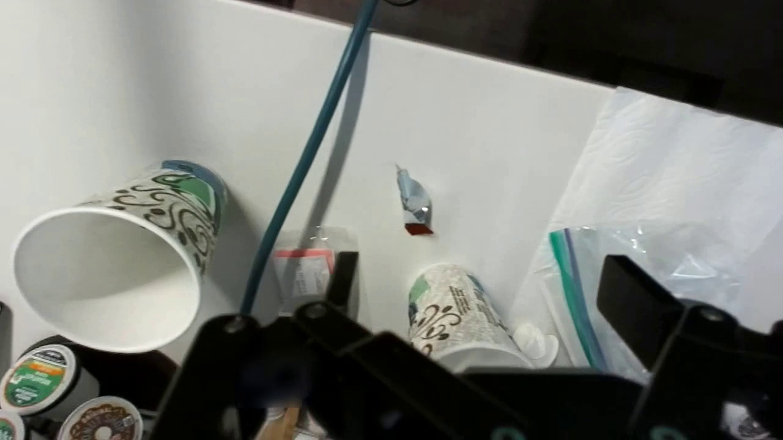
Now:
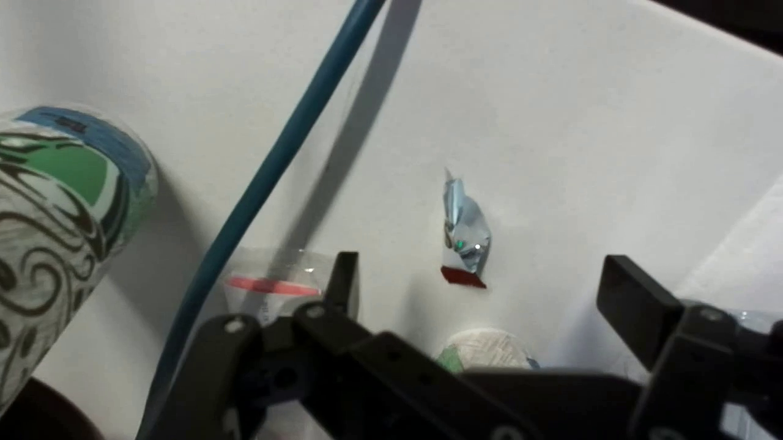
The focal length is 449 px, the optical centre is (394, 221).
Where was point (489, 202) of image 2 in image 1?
[425, 180]
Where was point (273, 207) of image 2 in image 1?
[297, 202]
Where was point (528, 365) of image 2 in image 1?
[468, 278]
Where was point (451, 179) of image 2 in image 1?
[400, 170]
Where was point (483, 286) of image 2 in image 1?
[432, 232]
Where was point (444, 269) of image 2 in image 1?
[406, 225]
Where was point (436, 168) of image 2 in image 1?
[390, 164]
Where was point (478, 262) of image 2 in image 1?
[425, 217]
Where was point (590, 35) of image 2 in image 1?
[460, 80]
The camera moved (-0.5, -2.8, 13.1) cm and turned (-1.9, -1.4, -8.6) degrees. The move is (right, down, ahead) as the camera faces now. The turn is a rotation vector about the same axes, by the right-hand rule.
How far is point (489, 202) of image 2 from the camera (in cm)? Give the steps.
In image 1: (425, 180)
Lens distortion: small
Corrected for the turn = (425, 180) rotated by (1.9, 1.4, 8.6) degrees = (443, 171)
Parallax in x = 443 − 489 = -46 px
Pixels from centre = 443 − 394 = 49 px
Depth = (focal length × move right − pixels from centre × move ahead) / parallax = (449 × (-0.5) − 49 × 13.1) / (-46) = (-224.5 − 641.9) / (-46) = -866.4 / (-46) = 18.8 cm
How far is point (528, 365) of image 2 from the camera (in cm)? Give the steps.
In image 1: (468, 278)
Lens distortion: small
Corrected for the turn = (468, 278) rotated by (1.9, 1.4, 8.6) degrees = (471, 274)
Parallax in y = 274 − 365 = -91 px
Pixels from centre = 274 − 221 = 53 px
Depth = (focal length × move down − pixels from centre × move ahead) / parallax = (449 × (-2.8) − 53 × 13.1) / (-91) = (-1257.2 − 694.3) / (-91) = -1951.5 / (-91) = 21.4 cm
